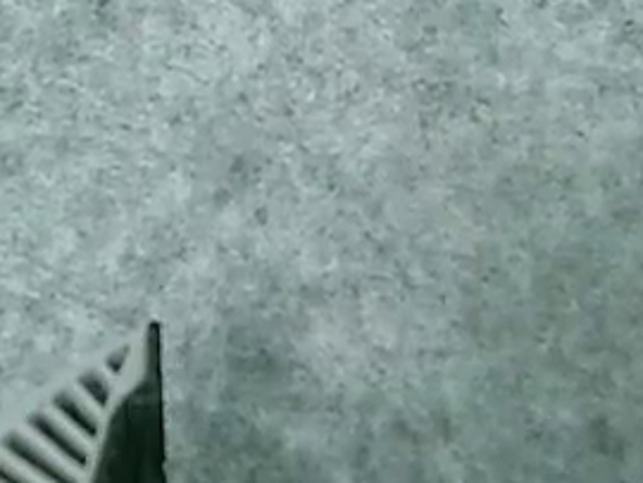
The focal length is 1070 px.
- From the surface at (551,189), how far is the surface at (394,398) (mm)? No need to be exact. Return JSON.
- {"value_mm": 43}
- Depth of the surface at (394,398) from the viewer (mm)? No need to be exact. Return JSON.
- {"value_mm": 160}
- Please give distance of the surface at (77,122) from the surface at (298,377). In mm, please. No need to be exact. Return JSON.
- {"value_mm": 51}
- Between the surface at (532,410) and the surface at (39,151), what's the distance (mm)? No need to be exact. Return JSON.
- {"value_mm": 83}
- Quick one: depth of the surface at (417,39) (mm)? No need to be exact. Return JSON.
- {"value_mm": 176}
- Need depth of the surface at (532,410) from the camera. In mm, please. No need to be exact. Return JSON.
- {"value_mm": 164}
